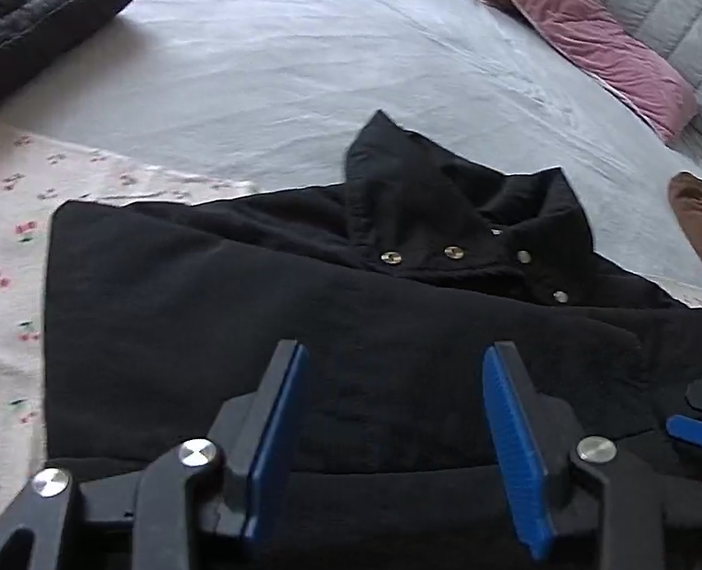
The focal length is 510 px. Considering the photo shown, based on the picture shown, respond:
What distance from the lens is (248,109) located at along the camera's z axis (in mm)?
424

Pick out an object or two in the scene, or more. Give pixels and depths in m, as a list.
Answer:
- black jacket [334,338]: 0.238 m
- bed [285,42]: 0.543 m

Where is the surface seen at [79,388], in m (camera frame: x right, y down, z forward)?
(-0.111, 0.045, 0.184)

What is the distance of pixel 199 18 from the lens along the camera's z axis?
49.9 centimetres

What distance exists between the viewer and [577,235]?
0.405 meters

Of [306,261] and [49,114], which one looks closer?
[306,261]

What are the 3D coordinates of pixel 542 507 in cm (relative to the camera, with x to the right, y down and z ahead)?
(3.0, 3.7, 7.3)

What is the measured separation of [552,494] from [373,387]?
0.519ft

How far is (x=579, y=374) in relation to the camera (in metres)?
0.285

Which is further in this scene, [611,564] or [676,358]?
[676,358]

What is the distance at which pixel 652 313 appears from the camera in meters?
0.400

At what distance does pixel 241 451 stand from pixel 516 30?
1328 millimetres

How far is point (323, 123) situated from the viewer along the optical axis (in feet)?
1.499

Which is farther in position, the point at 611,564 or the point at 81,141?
the point at 81,141

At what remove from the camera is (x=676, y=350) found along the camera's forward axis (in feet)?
1.241

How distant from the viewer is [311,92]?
0.488 m

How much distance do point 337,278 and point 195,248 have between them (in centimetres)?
7.4

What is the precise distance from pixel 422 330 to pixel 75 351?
16.6 cm
